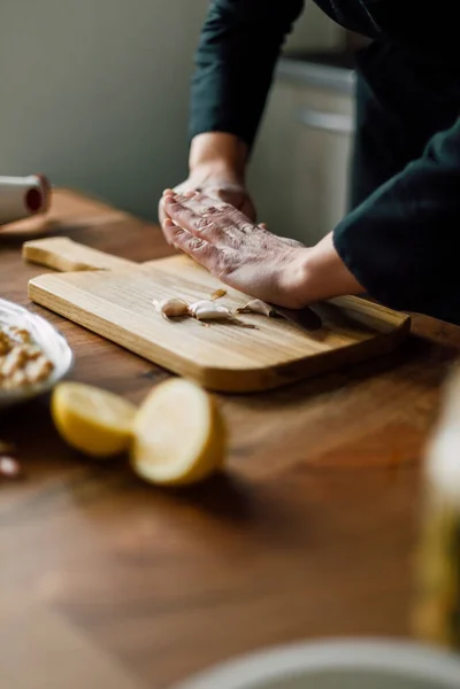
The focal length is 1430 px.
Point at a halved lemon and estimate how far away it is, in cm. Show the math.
Position in the image: (178, 435)
Opposite edges: (169, 485), (188, 380)
Size in pixels = √((188 - 169)² + (485 - 380)²) = 107 px
Real size ≈ 6.8 cm
Distance from the camera = focal length · real size / size in pixels = 1430 · 6.8 / 107 = 90.9 cm
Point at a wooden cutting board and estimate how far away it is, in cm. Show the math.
Position in the image: (192, 341)
Opposite edges: (30, 283), (389, 351)
Size in pixels = √((389 - 30)² + (351 - 283)²) = 365 px
Real size ≈ 29.0 cm
Distance from the camera = focal length · real size / size in pixels = 1430 · 29.0 / 365 = 113.6 cm
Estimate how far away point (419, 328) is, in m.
1.20
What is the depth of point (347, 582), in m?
0.84
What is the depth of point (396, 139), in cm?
152.6
